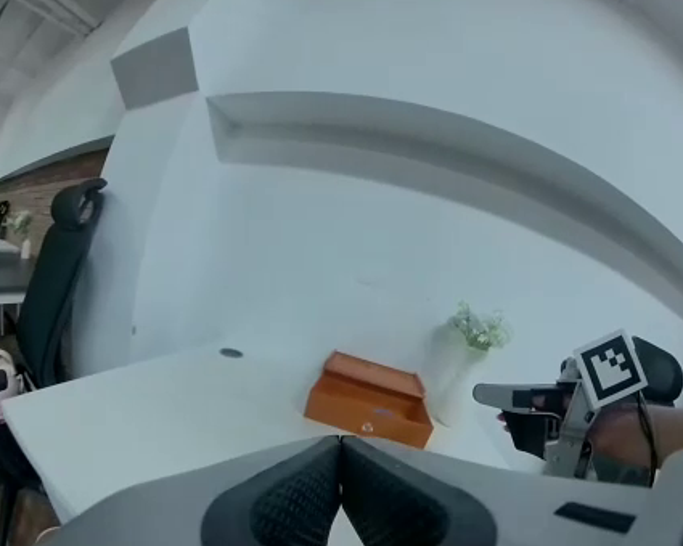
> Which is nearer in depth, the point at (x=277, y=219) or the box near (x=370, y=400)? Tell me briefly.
The box near (x=370, y=400).
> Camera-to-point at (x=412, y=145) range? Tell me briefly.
Roughly 0.725 m from the viewpoint.
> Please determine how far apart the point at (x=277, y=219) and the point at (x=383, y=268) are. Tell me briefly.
About 0.363 m.
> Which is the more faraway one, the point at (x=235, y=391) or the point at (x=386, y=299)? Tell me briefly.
The point at (x=386, y=299), it's more distant.
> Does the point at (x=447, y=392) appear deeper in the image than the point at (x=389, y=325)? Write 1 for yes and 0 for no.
0
